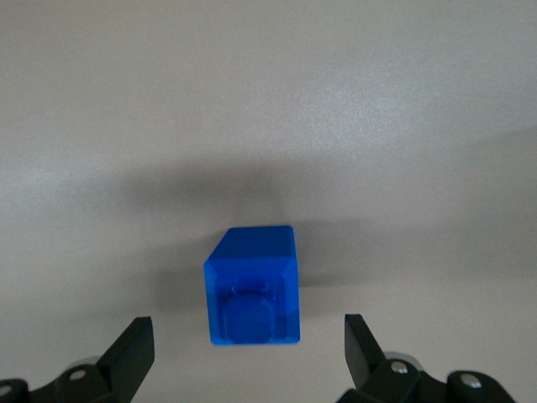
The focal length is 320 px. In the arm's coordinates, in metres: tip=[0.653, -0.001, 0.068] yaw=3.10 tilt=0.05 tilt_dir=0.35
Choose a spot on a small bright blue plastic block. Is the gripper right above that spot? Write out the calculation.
Small bright blue plastic block: at (250, 268)
Going straight down, the gripper lands at: (251, 313)
Gap right in the picture ~ -0.001 m
Gap up in the picture ~ 0.021 m
Picture right, in the arm's axes = (cos(yaw), sin(yaw)) = (cos(3.10), sin(3.10)) = (-0.999, 0.042)
Picture up, in the arm's axes = (-sin(yaw), cos(yaw)) = (-0.042, -0.999)
Move = gap right * picture right + gap up * picture up = -0.001 * (-0.999, 0.042) + 0.021 * (-0.042, -0.999) = (0.000, -0.021) m
Goal = tip + move = (0.653, -0.001) + (0.000, -0.021) = (0.653, -0.022) m
Length of the move = sqrt(0.000**2 + (-0.021)**2) = 0.021 m
Lined up (within 0.02 m)? 0.021 >= 0.02, so no
